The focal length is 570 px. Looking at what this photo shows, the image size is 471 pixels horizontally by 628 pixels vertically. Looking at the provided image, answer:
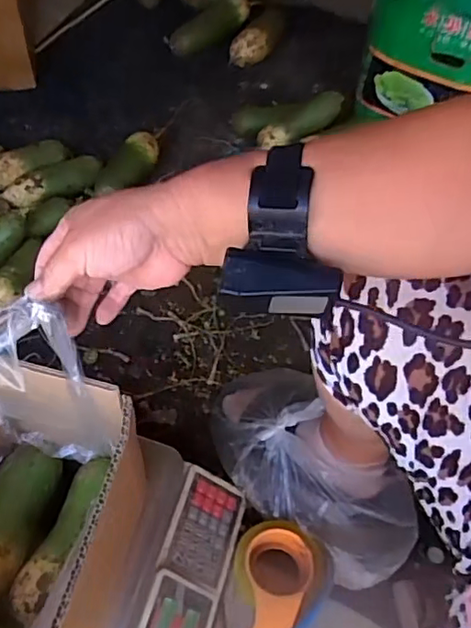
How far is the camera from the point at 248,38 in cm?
111.4

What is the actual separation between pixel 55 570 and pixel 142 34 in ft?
3.366

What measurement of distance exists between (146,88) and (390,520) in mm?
869

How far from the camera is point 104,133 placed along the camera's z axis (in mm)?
1053

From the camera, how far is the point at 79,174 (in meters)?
0.954

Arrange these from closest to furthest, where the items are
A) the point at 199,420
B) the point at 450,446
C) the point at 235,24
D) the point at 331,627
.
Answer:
1. the point at 450,446
2. the point at 331,627
3. the point at 199,420
4. the point at 235,24

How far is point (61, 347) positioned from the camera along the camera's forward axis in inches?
15.88

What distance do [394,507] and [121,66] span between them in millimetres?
911

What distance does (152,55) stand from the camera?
3.673ft

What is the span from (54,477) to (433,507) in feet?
1.094

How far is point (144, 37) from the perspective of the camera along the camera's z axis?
1130mm

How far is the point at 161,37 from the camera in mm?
1131

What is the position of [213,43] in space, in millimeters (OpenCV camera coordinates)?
(-51, -531, 1137)

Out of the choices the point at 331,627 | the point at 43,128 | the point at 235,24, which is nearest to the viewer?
the point at 331,627

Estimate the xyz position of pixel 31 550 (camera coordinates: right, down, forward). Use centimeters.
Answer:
(-18.3, 21.1, 47.9)

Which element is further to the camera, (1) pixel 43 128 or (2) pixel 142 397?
(1) pixel 43 128

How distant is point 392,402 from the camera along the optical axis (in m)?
0.423

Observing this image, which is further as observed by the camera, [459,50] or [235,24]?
[235,24]

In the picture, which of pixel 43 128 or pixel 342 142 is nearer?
pixel 342 142

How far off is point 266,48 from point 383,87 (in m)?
0.242

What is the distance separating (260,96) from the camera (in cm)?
115.4

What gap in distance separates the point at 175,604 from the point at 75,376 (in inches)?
13.38

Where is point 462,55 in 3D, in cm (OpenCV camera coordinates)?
(34.2, -39.8, 93.9)
